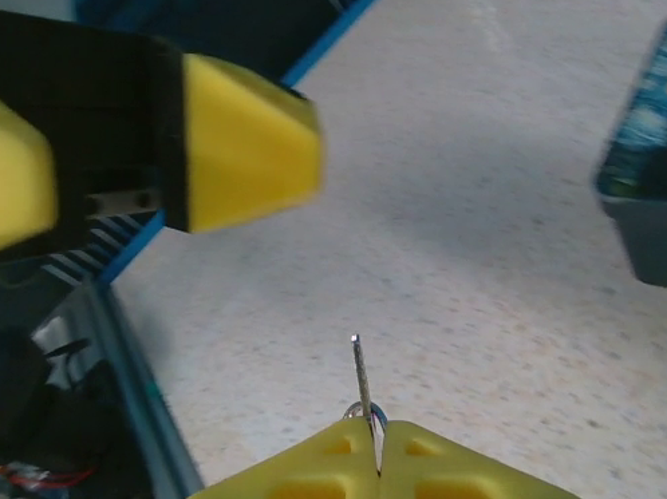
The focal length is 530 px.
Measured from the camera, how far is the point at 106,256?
2.428ft

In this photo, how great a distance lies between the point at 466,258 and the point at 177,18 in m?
0.539

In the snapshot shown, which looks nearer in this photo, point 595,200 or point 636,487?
point 636,487

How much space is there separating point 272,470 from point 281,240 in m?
0.430

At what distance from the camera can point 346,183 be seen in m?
0.494

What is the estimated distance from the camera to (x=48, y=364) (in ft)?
1.373

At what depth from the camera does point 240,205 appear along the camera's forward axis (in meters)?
0.163

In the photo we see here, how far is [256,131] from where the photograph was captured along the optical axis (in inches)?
6.01

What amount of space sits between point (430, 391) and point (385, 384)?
34 mm

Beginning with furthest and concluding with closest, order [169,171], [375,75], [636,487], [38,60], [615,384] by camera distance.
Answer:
[375,75]
[615,384]
[636,487]
[169,171]
[38,60]

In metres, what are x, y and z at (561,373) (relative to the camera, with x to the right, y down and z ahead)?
(0.120, 0.065, 0.265)

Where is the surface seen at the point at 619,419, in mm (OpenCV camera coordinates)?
(135, 80, 235)

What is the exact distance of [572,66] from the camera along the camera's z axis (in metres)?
0.401

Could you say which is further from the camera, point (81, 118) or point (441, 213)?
point (441, 213)

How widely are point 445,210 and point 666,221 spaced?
0.618 ft

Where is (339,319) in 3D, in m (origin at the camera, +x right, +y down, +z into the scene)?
(0.005, 0.052, 0.390)

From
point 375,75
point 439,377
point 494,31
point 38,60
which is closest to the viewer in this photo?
point 38,60

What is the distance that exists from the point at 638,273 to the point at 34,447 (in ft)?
1.409

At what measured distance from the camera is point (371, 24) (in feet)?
2.236

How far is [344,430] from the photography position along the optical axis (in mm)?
86

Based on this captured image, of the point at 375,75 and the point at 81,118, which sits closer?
the point at 81,118

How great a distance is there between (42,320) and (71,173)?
2.136 ft

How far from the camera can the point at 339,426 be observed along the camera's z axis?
0.087 metres
